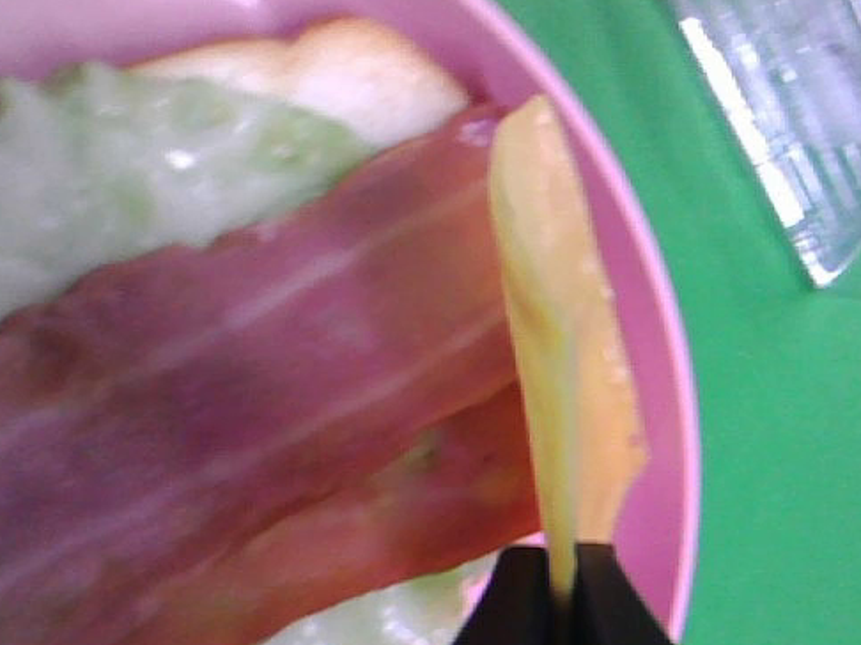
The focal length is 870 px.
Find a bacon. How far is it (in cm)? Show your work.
Pixel: (193, 399)
Endpoints: (171, 248), (307, 564)
Size in pixels = √((307 - 171)² + (564 - 248)²) = 344 px
Physical size ≈ 5.2 cm
Distance from the camera = focal length · physical size / size in pixels = 870 · 5.2 / 344 = 13.2 cm
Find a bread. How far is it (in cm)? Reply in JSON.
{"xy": [355, 71], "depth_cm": 15.1}
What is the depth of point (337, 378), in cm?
14.1
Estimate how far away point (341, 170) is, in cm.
14.6
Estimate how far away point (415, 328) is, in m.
0.15
